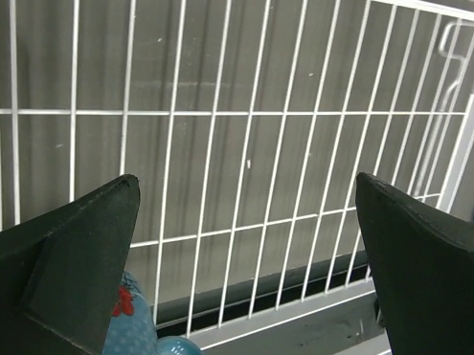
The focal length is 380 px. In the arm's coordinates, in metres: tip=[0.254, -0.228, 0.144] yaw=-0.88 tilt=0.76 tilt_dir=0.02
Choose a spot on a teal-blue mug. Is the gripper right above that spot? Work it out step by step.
Teal-blue mug: pixel (130, 343)
Going straight down, the gripper lands at: (153, 115)
Offset right in the image: about -0.048 m
Offset up in the image: about -0.083 m
Image right, in the arm's axes = (cos(yaw), sin(yaw)) = (cos(-0.88), sin(-0.88)) = (0.637, -0.771)
Image up, in the arm's axes = (-sin(yaw), cos(yaw)) = (0.771, 0.637)
Move = offset right * image right + offset up * image up = -0.048 * (0.637, -0.771) + (-0.083) * (0.771, 0.637) = (-0.095, -0.016) m
Target = tip + move = (0.254, -0.228) + (-0.095, -0.016) = (0.159, -0.244) m
Length of the move = sqrt((-0.095)^2 + (-0.016)^2) = 0.096 m
Lined up (within 0.02 m)? 0.096 >= 0.02, so no
